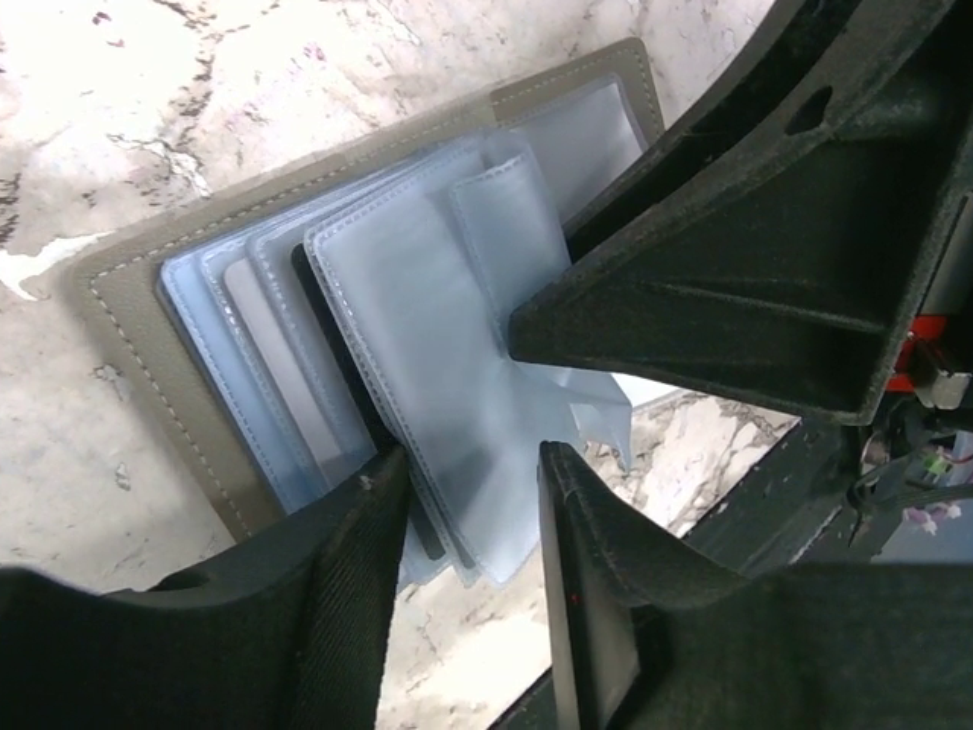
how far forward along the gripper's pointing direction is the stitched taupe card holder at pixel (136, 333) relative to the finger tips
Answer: Projected onto the approach axis, the distance from the fingertips to the stitched taupe card holder at pixel (136, 333) comes to 0.6 centimetres.
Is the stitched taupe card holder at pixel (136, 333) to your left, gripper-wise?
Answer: Yes.
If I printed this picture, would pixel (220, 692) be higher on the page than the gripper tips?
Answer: No.
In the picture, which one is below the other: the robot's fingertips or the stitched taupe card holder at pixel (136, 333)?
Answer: In the picture, the robot's fingertips are below the stitched taupe card holder at pixel (136, 333).
